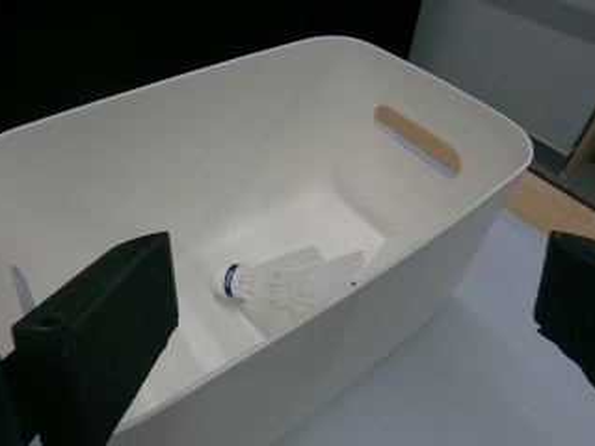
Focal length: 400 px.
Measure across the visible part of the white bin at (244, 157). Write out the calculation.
Actual span ≈ 21.7 cm
Edge pixels: (200, 71), (309, 413)
Span in pixels = √((309 - 200)² + (413 - 71)²) = 359 px
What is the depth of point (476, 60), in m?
1.409
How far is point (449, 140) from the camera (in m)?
0.267
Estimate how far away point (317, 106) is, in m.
0.326
